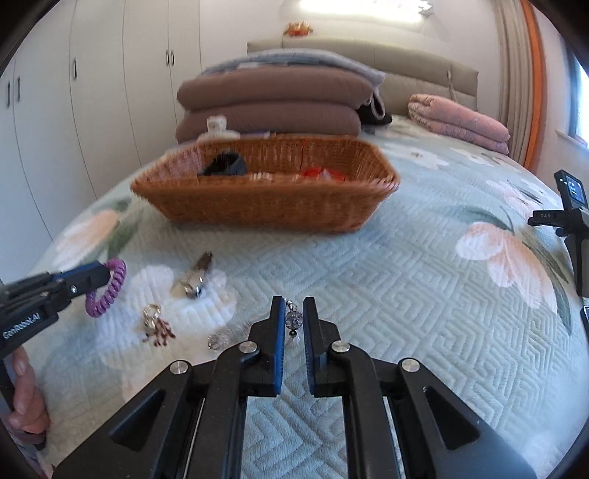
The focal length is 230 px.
How much distance separates the camera from the surface at column 364, row 359? In centimetres, please.
=> Roughly 7.2cm.
In this picture, how far from the camera is the surface at column 315, row 139? In centimetres, please.
=> Depth: 31.1cm.
Work out how far the surface at column 169, row 125 is from the surface at column 303, row 88. In centimetres, please.
=> Looks like 131.0cm.
Measure how far the surface at column 250, row 154 and the surface at column 364, row 359 are from each other. In centimetres, please.
=> roughly 33.2cm
Estimate how far from the lens the surface at column 169, row 125 is. In centimetres, please.
=> The depth is 133.0cm.
Between the surface at column 315, row 139 and the surface at column 394, row 278, how far is it? In centimetres, please.
=> I'd say 23.6cm.
